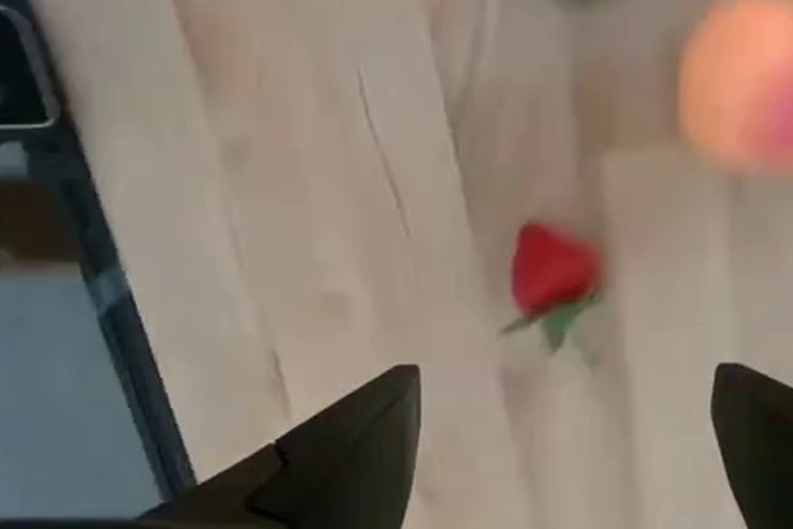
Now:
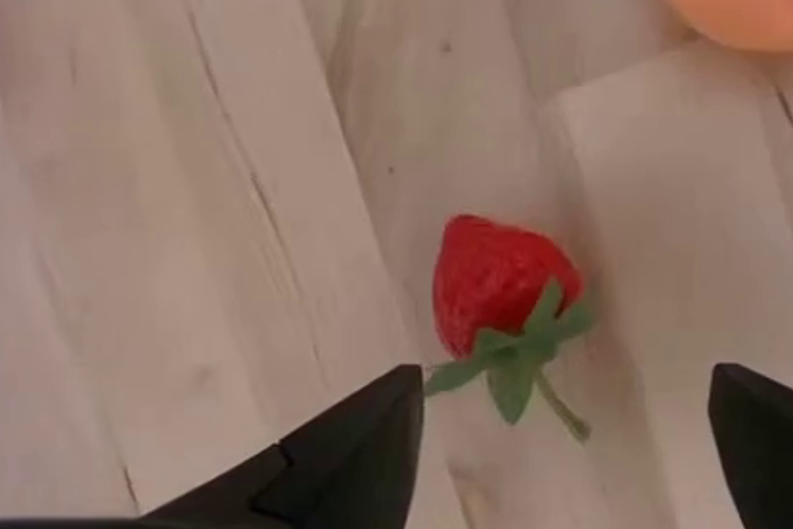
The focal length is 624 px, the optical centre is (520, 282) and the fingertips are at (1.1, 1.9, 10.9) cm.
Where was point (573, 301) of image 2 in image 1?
[598, 292]
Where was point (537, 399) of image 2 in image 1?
[568, 341]
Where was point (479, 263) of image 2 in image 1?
[544, 262]
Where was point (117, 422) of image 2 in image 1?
[271, 324]
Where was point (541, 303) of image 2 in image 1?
[581, 293]
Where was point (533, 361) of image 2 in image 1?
[568, 316]
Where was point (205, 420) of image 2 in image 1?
[336, 328]
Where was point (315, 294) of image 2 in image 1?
[422, 253]
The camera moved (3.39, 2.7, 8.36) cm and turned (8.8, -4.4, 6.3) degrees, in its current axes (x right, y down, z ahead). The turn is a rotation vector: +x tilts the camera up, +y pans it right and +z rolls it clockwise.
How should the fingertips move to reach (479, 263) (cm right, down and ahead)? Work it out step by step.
Same point in image 1: (544, 262)
Lens distortion: small
Without the rotation = (544, 262) rotated by (-8.8, 4.4, -6.3) degrees = (595, 353)
Shift in x = 595 − 479 = 116 px
Pixels from centre = 595 − 520 = 75 px
Depth = (focal length × move right − pixels from centre × move ahead) ÷ shift = (624 × 3.39 − 75 × 8.36) ÷ 116 = (2115.36 − 627) ÷ 116 = 1488.36 ÷ 116 = 12.8 cm
Right of the camera = (x − centre x) × depth ÷ focal length = (479 − 520) × 12.8 ÷ 624 = -0.8 cm
Down from the camera = (y − centre y) × depth ÷ focal length = (263 − 282) × 12.8 ÷ 624 = -0.4 cm
From the fingertips = (right, down, depth) − fingertips = (-0.8, -0.4, 12.8) − (1.1, 1.9, 10.9) = (-1.9, -2.3, 1.9) cm
Between the fingers? no
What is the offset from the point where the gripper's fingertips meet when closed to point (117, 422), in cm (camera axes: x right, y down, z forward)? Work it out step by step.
Same point in image 1: (271, 324)
Lens distortion: small
Without the rotation = (271, 324) rotated by (-8.8, 4.4, -6.3) degrees = (331, 444)
Shift in x = 331 − 117 = 214 px
Pixels from centre = 331 − 520 = -189 px
Depth = (focal length × move right − pixels from centre × move ahead) ÷ shift = (624 × 3.39 − (-189) × 8.36) ÷ 214 = (2115.36 − (-1580.04)) ÷ 214 = 3695.4 ÷ 214 = 17.3 cm
Right of the camera = (x − centre x) × depth ÷ focal length = (117 − 520) × 17.3 ÷ 624 = -11.2 cm
Down from the camera = (y − centre y) × depth ÷ focal length = (422 − 282) × 17.3 ÷ 624 = 3.9 cm
From the fingertips = (right, down, depth) − fingertips = (-11.2, 3.9, 17.3) − (1.1, 1.9, 10.9) = (-12.3, 2.0, 6.4) cm
Between the fingers? no
